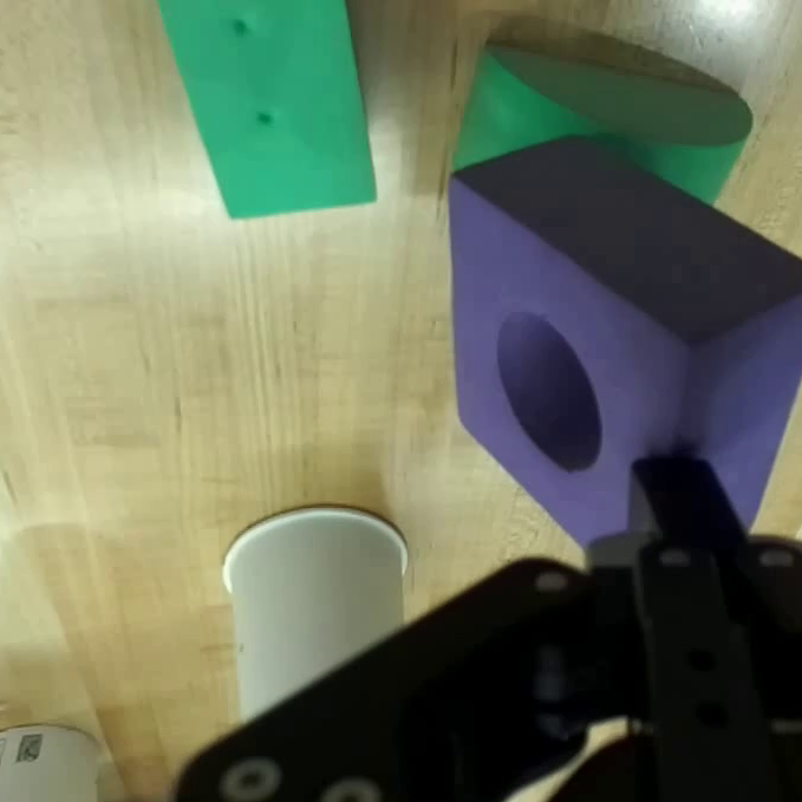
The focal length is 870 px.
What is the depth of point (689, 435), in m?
0.16
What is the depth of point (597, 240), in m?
0.17
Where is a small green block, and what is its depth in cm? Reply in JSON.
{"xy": [266, 66], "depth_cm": 18.6}
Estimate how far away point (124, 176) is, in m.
0.23
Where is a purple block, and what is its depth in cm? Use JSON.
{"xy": [639, 311], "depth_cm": 15.3}
